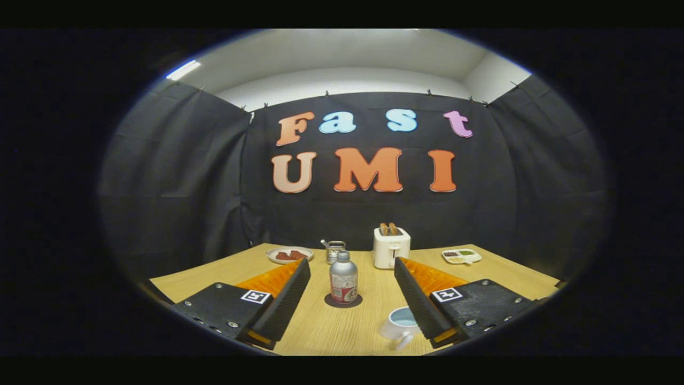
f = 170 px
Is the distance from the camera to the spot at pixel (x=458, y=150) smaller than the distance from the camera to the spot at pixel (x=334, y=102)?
Yes.

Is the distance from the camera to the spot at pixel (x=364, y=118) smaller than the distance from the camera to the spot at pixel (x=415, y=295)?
No.

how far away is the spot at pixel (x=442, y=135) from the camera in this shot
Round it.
Judging by eye, the spot at pixel (x=442, y=135) is 80 centimeters from the camera.

